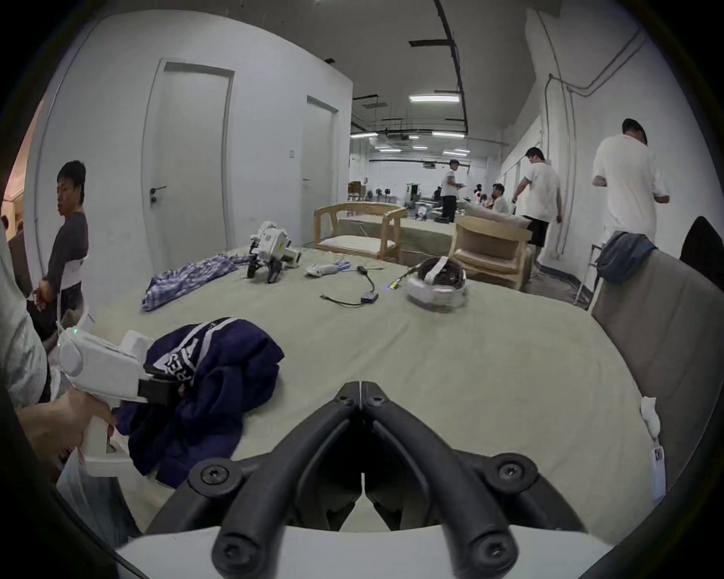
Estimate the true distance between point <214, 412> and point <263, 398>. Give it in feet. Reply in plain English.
Around 0.3 feet.
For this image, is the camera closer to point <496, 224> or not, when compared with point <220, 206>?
Yes.
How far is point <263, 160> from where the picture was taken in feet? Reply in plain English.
The camera is 6.6 feet from point <263, 160>.
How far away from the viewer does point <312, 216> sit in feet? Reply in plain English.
It's about 10.4 feet away.
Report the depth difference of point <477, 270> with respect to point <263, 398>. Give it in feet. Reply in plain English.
It's 3.4 feet deeper.
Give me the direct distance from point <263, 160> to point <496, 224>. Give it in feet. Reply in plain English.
Approximately 7.9 feet.
